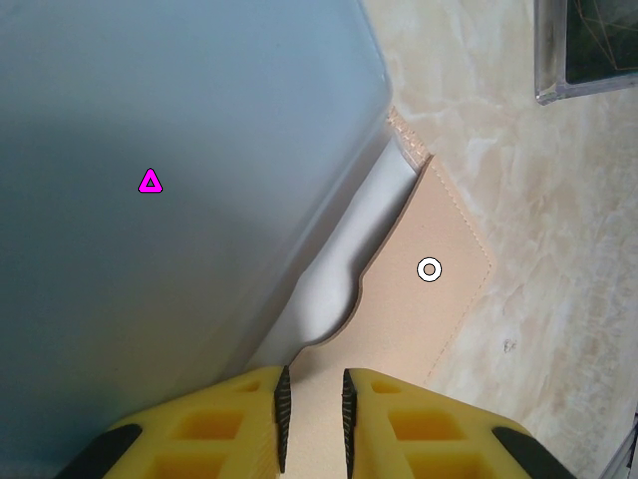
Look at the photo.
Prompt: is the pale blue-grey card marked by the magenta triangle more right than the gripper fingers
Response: no

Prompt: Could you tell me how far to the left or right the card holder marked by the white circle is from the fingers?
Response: right 3.8 cm

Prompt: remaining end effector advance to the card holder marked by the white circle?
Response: 4.7 cm

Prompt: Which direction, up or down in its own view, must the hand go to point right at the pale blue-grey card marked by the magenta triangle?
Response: up

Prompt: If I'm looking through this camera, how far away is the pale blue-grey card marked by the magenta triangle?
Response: 7.0 cm

